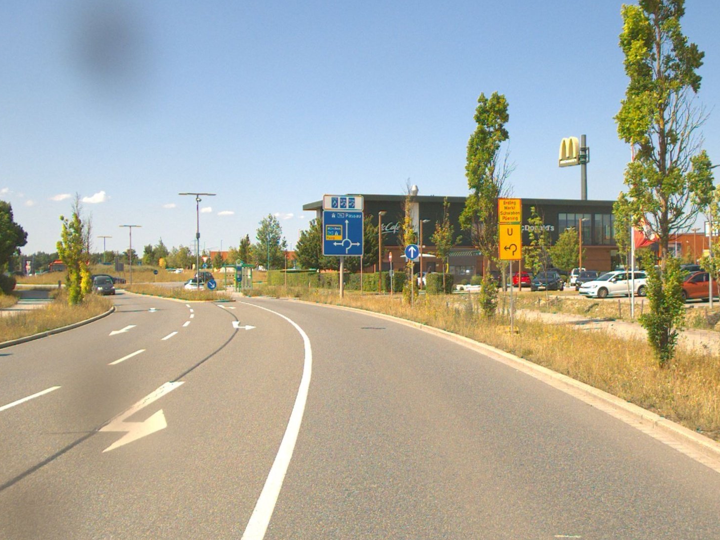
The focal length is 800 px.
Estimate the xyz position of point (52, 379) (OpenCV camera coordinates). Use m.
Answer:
(-4.81, 1.63, 12.85)

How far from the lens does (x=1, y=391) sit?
459 inches

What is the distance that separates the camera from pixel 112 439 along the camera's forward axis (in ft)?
25.4

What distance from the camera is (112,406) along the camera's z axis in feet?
31.5

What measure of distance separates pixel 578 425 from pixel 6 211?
70.3 metres

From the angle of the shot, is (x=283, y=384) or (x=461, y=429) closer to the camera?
(x=461, y=429)

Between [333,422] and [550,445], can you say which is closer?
[550,445]

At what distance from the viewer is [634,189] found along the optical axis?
11.7m

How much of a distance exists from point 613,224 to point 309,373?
2437cm

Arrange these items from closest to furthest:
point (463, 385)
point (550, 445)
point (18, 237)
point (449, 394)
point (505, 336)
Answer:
1. point (550, 445)
2. point (449, 394)
3. point (463, 385)
4. point (505, 336)
5. point (18, 237)

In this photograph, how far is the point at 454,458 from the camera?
6809mm

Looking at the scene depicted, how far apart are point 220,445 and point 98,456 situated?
1.02 m

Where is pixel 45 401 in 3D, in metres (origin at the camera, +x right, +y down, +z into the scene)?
(-3.91, 1.56, 10.21)

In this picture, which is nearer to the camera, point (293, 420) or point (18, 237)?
point (293, 420)

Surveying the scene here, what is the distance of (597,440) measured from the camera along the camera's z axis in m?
7.58

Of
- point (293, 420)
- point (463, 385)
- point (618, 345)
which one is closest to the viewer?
point (293, 420)

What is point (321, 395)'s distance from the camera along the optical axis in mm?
10340

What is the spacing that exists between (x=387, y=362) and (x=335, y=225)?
34.7 metres

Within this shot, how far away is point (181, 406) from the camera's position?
31.0 feet

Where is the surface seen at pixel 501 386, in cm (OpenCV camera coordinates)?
(202, 157, 1132)

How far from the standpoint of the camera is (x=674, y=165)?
1181cm

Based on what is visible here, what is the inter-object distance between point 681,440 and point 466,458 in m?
2.27

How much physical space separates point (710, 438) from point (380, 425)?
320cm
